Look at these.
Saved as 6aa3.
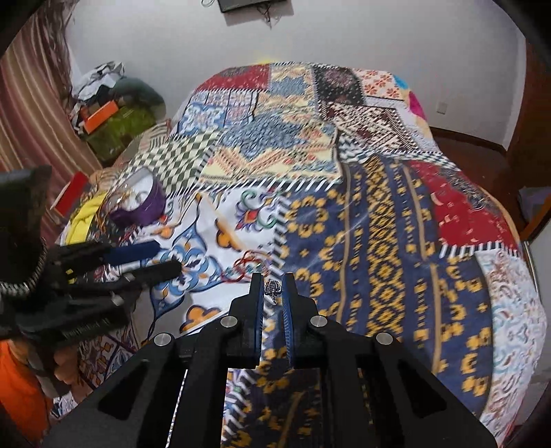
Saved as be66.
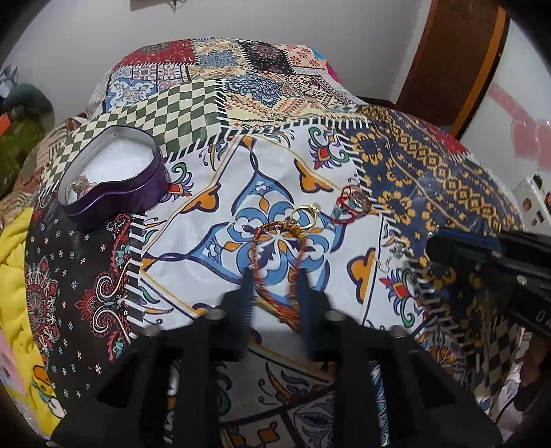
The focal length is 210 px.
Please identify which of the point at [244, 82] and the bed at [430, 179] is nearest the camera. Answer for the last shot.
The bed at [430, 179]

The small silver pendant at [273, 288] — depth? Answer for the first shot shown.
18.1 cm

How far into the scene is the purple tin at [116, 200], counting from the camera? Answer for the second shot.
12.2 cm

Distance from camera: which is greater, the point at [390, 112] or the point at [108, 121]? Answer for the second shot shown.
The point at [390, 112]

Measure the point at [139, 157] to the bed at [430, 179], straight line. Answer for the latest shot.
27.5 cm

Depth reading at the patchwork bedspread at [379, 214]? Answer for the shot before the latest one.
17.8 cm

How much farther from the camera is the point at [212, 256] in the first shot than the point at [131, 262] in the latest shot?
10.3 cm

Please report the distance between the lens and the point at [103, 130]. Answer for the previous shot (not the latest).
105.5 cm

